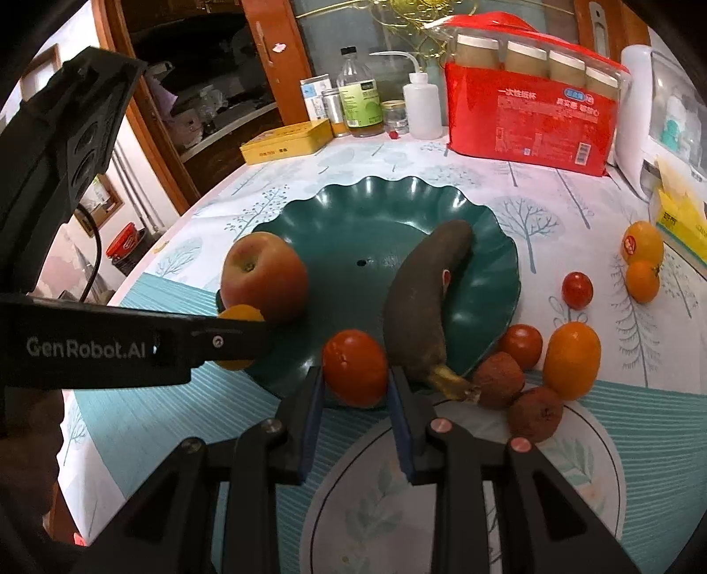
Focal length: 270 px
The way the tomato seen at (354, 363) must go, vertically in the frame, to land at the dark green scalloped plate seen at (352, 236) is up.
the depth move for the tomato seen at (354, 363) to reach the dark green scalloped plate seen at (352, 236), relative to the camera, is farther
Toward the yellow box seen at (303, 138), the dark green scalloped plate seen at (352, 236) must move in the image in this vertical direction: up.
versus the yellow box seen at (303, 138), the dark green scalloped plate seen at (352, 236) in camera depth: closer
